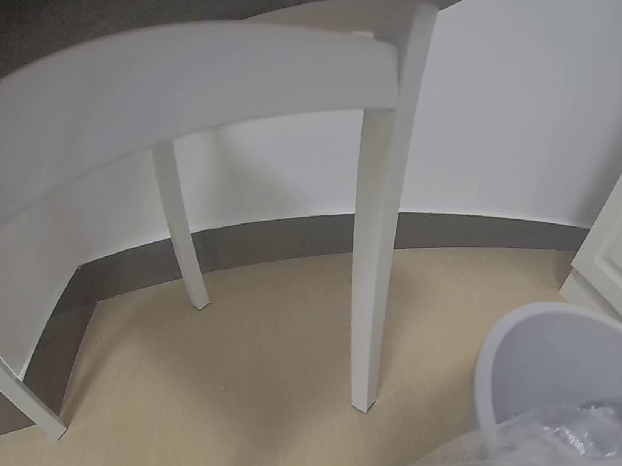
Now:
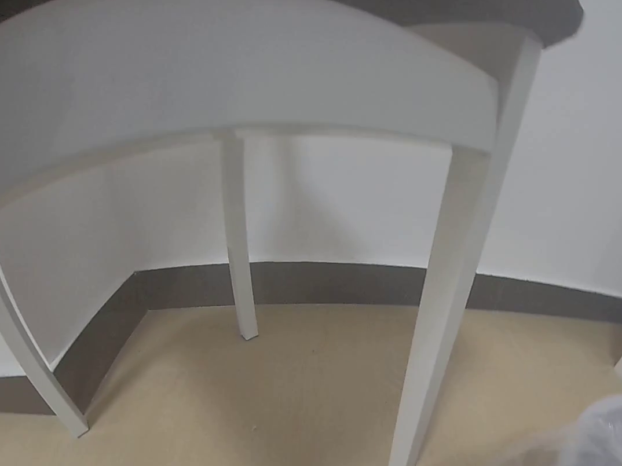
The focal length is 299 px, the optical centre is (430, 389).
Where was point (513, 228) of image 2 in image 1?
[447, 165]
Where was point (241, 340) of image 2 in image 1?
[194, 310]
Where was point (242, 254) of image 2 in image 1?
[182, 227]
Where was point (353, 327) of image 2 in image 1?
[301, 280]
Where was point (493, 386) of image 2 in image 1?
[441, 318]
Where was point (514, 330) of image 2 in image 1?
[458, 264]
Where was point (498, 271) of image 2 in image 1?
[437, 208]
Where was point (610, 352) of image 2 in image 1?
[555, 276]
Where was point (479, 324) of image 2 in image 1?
[422, 261]
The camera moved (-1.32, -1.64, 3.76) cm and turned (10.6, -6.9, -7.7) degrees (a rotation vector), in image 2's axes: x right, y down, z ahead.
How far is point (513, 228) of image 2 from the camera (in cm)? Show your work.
In image 1: (447, 165)
Lens distortion: too large to triangulate
Depth by eye ≈ 58.2 cm
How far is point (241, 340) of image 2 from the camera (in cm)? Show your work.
In image 1: (194, 310)
Lens distortion: too large to triangulate
Depth by eye ≈ 47.6 cm
